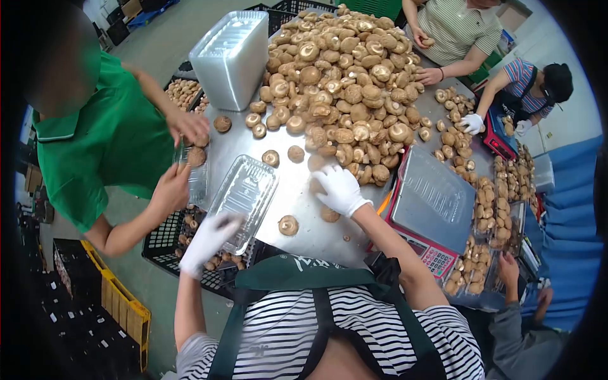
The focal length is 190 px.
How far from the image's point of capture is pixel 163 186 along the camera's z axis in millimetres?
305

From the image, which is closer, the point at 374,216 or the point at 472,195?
the point at 374,216

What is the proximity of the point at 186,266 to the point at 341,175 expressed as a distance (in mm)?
367

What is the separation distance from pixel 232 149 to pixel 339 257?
422mm

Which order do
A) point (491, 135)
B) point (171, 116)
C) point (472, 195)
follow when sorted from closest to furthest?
1. point (171, 116)
2. point (472, 195)
3. point (491, 135)

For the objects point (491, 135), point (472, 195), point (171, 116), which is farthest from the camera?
point (491, 135)

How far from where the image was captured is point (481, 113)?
55.9cm

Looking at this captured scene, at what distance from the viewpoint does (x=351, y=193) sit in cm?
39.8

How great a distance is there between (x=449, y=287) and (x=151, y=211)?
0.83 m

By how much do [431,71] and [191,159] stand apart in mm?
932

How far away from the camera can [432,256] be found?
452 millimetres

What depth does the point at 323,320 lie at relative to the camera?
7.42 inches

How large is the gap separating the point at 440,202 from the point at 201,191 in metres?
0.65

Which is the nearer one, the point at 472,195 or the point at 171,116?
the point at 171,116

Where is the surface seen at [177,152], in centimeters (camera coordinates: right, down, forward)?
(-40.7, -11.8, 47.2)

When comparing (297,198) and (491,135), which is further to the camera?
(491,135)

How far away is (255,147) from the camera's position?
51.1 cm

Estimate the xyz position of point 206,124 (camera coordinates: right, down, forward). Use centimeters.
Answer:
(-26.5, -16.6, 40.9)

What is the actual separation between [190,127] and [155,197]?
188mm

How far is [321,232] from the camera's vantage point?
49.9cm

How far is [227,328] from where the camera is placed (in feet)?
0.60

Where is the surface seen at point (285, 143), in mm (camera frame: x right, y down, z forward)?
(-76, -133, 522)

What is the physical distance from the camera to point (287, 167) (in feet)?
1.69
